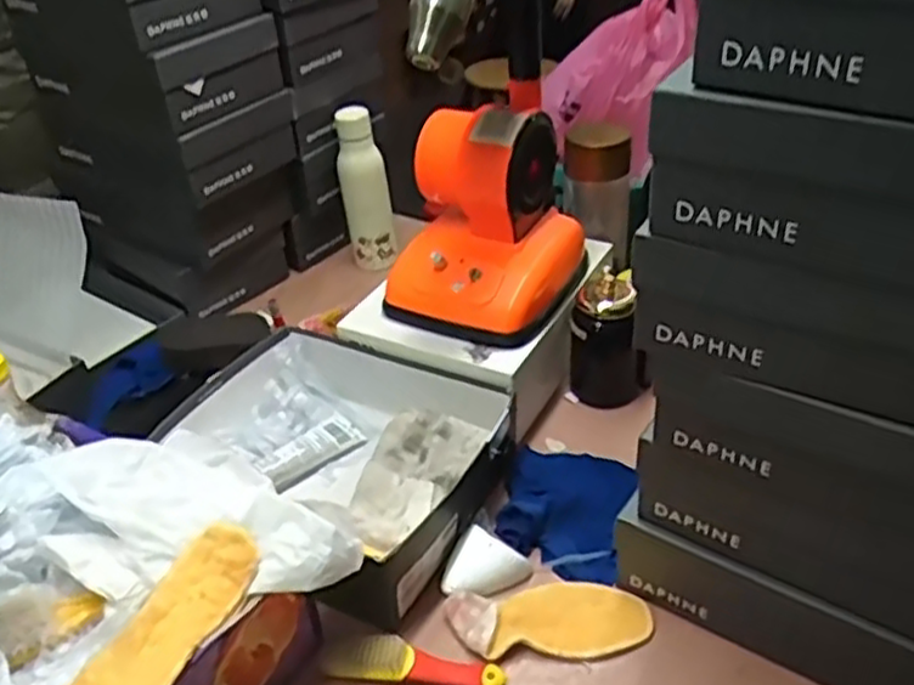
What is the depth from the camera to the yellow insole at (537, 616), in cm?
76.3
